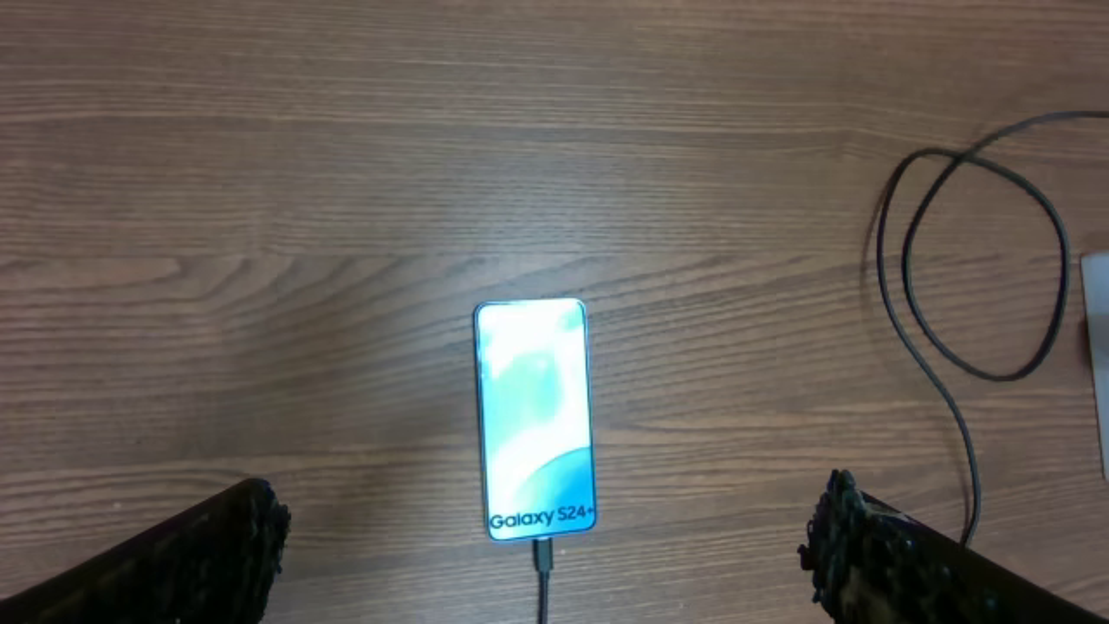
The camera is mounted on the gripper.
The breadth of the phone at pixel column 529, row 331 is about 2.9 in.
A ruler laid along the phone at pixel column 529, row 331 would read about 6.2 in.
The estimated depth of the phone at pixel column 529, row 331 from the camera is 14.9 in.
